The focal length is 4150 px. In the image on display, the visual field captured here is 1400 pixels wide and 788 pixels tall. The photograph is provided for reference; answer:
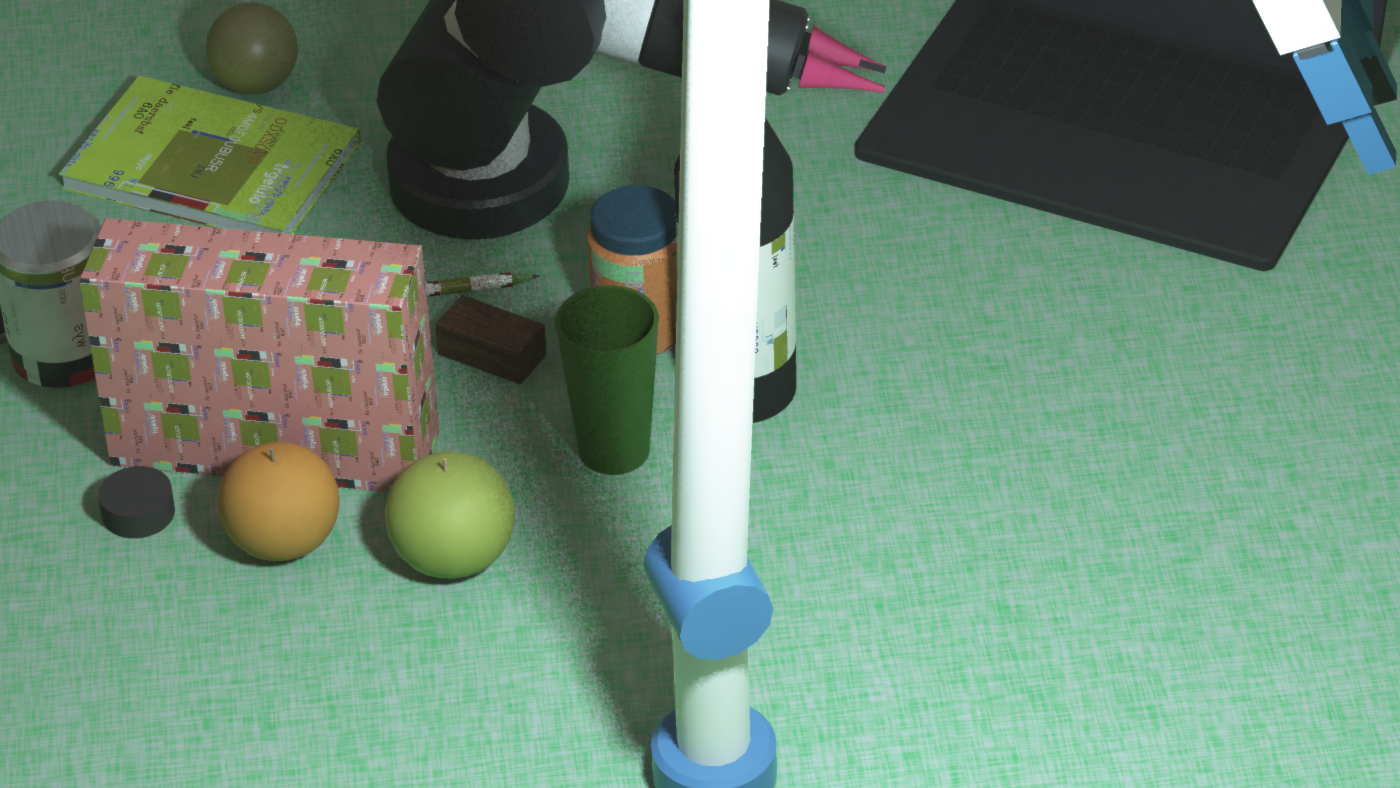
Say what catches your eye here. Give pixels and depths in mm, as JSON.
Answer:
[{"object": "can", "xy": [47, 292], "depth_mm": 2727}, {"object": "ball", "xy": [251, 48], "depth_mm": 2975}]

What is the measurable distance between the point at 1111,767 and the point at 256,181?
79.3cm

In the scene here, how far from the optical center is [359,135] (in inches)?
116.99

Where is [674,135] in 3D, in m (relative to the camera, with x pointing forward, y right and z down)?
(2.974, -0.018, -0.185)

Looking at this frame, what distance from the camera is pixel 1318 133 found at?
115.58 inches

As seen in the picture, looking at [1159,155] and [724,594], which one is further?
[1159,155]

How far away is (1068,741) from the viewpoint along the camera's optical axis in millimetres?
2526

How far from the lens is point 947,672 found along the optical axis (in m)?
2.572

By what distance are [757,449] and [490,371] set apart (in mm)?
195

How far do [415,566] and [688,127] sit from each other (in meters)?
0.546

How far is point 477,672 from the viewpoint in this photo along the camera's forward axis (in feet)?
8.474

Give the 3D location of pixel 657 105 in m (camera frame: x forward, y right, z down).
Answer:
(3.000, -0.031, -0.208)

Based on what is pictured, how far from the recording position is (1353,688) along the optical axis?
255.2 centimetres

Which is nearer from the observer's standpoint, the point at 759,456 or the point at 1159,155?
the point at 759,456

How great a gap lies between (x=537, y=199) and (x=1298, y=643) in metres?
0.642

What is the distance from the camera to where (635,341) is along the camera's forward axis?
2.693 metres

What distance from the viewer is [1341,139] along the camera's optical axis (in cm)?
293.2

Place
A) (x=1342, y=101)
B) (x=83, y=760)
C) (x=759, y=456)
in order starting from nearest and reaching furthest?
(x=1342, y=101), (x=83, y=760), (x=759, y=456)
